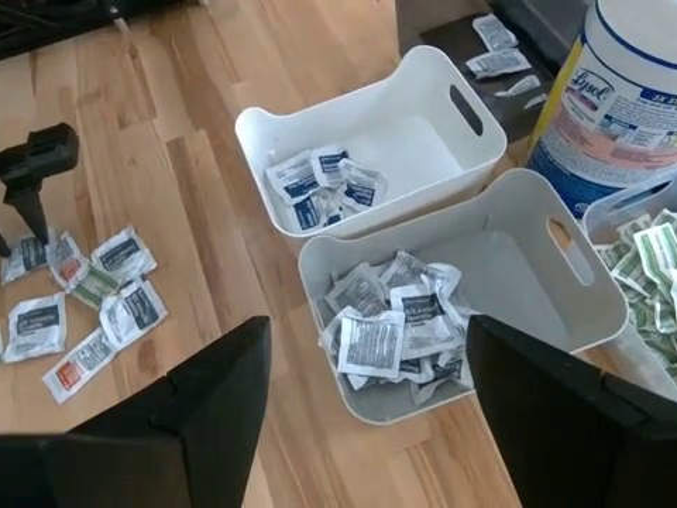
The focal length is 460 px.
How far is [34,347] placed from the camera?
0.387m

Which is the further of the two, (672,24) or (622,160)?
(622,160)

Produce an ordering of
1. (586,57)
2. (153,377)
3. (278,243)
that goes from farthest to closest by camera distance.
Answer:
(278,243) > (153,377) > (586,57)

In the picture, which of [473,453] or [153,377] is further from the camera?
[153,377]

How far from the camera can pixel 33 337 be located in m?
0.391

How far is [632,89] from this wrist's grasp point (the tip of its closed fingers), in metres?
0.259

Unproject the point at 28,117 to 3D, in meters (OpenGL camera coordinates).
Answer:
(-0.353, 0.155, -0.509)

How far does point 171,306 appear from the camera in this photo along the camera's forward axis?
1.313ft

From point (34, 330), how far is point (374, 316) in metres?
0.300

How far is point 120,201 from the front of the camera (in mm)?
452

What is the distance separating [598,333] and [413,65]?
10.63 inches

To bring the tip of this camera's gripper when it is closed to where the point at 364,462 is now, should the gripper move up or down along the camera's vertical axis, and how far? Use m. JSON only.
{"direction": "down", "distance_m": 0.136}

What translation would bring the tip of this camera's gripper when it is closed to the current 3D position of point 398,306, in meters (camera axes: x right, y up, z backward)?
(0.037, -0.022, -0.243)

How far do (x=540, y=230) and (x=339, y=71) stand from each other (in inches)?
11.26

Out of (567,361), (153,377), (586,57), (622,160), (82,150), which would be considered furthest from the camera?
(82,150)

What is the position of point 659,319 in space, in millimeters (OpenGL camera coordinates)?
(229, -47, -326)

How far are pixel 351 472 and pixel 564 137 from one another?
291mm

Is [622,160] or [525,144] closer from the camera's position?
[622,160]

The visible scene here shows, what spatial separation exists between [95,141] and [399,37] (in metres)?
0.349

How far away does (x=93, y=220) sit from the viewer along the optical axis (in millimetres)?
444

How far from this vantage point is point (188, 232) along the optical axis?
43.2cm

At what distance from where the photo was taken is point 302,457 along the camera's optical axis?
34.1 cm

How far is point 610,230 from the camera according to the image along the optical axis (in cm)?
37.2

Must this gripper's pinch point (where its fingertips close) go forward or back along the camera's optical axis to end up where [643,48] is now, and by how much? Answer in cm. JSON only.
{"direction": "forward", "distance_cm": 14.3}

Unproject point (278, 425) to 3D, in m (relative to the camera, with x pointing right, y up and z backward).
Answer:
(-0.047, -0.133, -0.352)

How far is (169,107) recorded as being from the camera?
502 millimetres

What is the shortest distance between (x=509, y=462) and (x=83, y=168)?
0.505m
